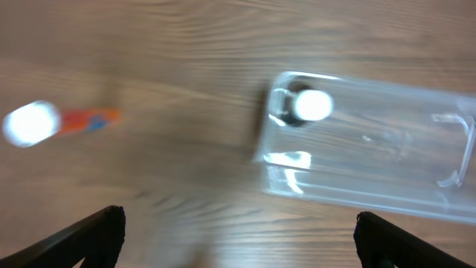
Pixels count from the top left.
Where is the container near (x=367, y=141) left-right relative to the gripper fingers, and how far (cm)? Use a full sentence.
The arm's lateral step to align the jaws with the container near (x=367, y=141) is 18.7 cm to the right.
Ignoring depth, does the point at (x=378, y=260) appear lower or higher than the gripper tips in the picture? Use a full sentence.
In the picture, the point at (x=378, y=260) appears lower than the gripper tips.
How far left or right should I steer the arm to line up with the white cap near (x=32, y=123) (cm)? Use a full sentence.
Laterally, the white cap near (x=32, y=123) lies away from the gripper tips by 18.5 cm to the left.
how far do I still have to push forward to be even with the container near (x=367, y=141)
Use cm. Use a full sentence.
Looking down the gripper's axis, the fingertips are behind the container near (x=367, y=141) by 23.8 cm.
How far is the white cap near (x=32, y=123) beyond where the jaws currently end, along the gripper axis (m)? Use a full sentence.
The approach depth from the fingertips to the white cap near (x=32, y=123) is about 0.126 m.
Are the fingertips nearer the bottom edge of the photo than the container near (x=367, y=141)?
Yes.
